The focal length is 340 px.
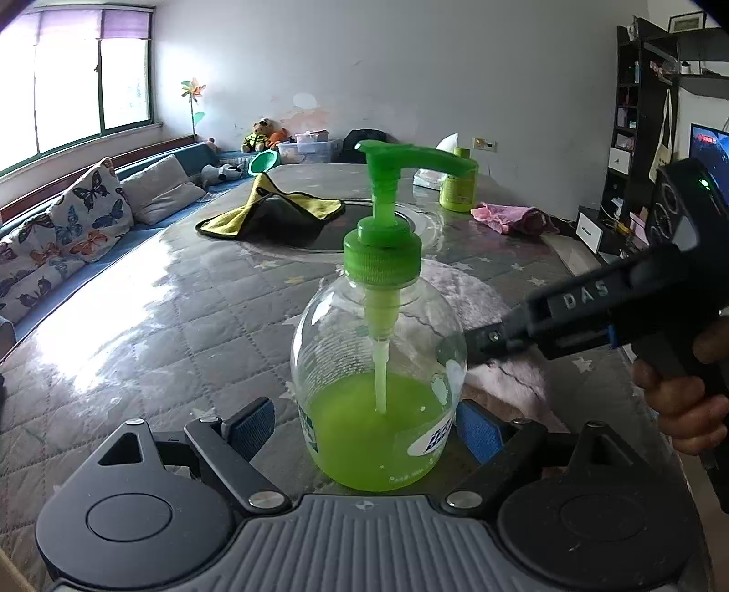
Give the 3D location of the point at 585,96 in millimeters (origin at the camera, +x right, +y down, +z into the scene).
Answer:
(1696, -1740, 1761)

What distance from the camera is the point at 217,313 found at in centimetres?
31.0

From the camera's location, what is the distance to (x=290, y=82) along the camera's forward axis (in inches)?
85.11

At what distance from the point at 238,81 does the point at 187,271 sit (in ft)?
9.14

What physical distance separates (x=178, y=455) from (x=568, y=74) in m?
2.98

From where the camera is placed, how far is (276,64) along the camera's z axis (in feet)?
6.80

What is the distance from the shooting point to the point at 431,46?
6.045ft

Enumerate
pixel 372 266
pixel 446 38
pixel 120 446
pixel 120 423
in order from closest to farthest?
1. pixel 120 446
2. pixel 372 266
3. pixel 120 423
4. pixel 446 38

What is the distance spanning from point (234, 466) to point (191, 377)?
19.5 centimetres

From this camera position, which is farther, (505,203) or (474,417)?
(505,203)

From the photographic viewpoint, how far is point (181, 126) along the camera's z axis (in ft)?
8.03

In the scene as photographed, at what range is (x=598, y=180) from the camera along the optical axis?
2.09 meters

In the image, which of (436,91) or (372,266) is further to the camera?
(436,91)

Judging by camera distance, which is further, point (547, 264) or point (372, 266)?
point (547, 264)

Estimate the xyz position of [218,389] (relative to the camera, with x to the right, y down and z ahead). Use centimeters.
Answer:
(-10.8, 5.0, 22.9)

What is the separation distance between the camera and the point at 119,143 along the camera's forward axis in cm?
203.5

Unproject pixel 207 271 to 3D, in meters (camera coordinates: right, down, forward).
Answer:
(-0.199, -0.063, 0.388)

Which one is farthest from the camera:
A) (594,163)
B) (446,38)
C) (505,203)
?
(594,163)

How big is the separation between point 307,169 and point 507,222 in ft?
2.24

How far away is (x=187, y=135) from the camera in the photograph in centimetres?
246.6

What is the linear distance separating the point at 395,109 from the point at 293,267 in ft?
7.81

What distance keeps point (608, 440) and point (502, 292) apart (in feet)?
0.95

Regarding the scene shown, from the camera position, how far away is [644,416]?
0.20 meters
